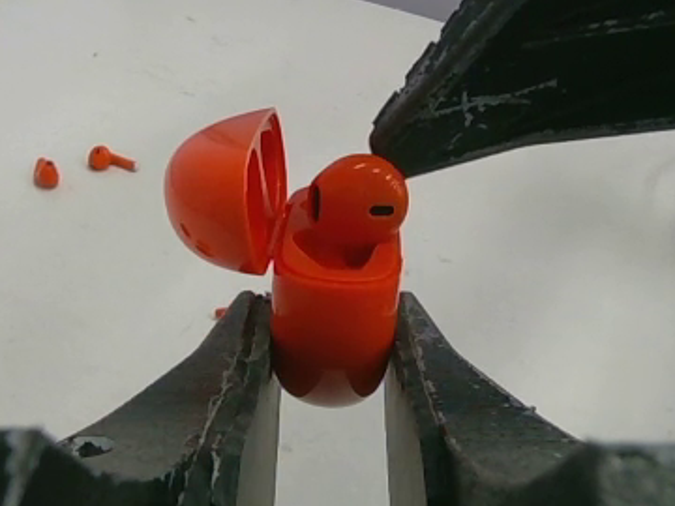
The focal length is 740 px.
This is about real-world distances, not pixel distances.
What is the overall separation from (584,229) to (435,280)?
0.127 m

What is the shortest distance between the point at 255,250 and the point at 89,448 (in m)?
0.044

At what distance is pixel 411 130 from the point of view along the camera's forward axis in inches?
5.11

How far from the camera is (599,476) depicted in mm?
36

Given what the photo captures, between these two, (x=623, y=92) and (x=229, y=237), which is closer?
(x=229, y=237)

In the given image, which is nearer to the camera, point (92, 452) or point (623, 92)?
point (92, 452)

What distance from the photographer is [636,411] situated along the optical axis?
14.84 inches

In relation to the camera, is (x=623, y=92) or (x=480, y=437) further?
(x=623, y=92)

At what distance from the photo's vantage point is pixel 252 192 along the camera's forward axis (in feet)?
0.376

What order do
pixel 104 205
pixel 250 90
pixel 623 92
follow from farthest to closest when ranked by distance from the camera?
pixel 250 90
pixel 104 205
pixel 623 92

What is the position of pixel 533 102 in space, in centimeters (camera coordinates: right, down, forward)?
(3.6, -2.7, 13.2)

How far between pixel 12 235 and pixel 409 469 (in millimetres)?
387

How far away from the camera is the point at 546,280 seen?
45.0 centimetres

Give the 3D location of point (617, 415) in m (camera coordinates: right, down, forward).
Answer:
(0.141, 0.081, 0.373)

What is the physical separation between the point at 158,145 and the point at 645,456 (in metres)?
0.510

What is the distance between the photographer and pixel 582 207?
517mm

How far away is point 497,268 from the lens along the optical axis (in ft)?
1.486

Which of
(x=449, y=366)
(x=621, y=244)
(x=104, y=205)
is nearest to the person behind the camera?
(x=449, y=366)

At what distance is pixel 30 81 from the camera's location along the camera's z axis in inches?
22.34

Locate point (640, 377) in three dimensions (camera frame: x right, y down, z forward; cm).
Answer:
(16.2, 6.7, 39.6)

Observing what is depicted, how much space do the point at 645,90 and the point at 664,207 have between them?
1.424 ft

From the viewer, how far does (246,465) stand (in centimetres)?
9.3

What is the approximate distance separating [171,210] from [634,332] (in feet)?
1.204
